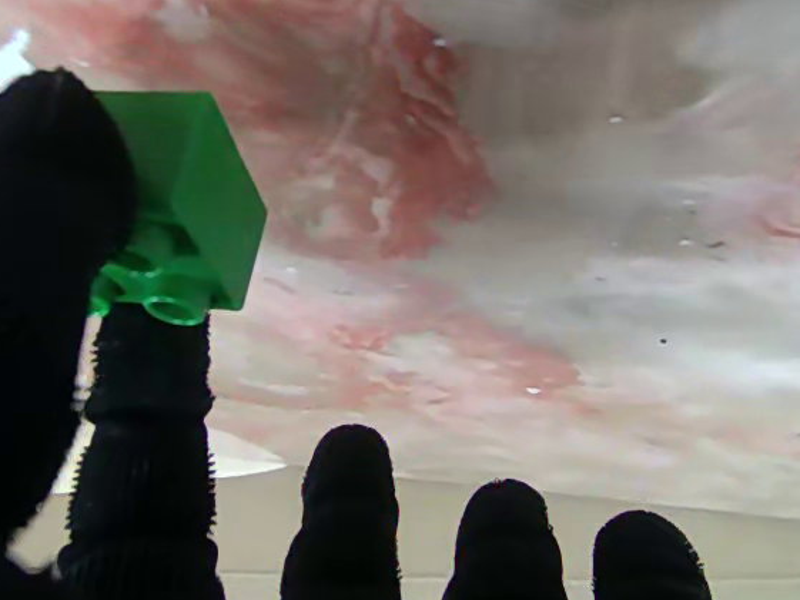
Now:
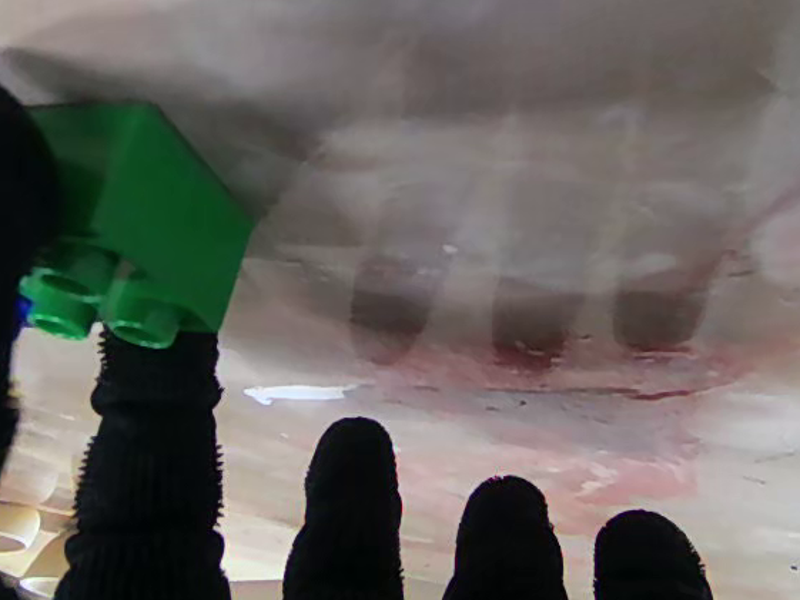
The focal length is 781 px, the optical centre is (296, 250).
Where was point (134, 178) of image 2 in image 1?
moved
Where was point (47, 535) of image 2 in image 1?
out of view
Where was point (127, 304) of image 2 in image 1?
on the gripper
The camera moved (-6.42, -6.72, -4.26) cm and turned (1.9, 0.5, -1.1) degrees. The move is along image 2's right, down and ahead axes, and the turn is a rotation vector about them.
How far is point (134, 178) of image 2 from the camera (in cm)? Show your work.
Same point in image 1: it moved, so can't triangulate
Estimated depth ≈ 10.0 cm
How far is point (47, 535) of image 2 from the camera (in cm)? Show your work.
Same point in image 1: out of view, so can't triangulate
Estimated depth ≈ 71.4 cm
